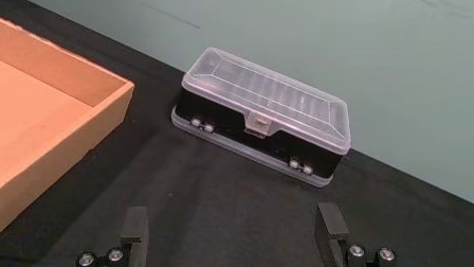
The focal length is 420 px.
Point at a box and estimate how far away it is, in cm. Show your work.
Pixel: (260, 113)
Opposite edges: (182, 82), (349, 151)
Apparent size = sqrt((349 - 182)**2 + (151 - 82)**2) = 181 px
Actual size ~ 15.3 cm
Depth = focal length * actual size / apparent size = 420 * 15.3 / 181 = 35.5 cm
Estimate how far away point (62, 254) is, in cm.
23.7
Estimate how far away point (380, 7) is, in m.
0.629
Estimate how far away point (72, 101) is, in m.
0.364
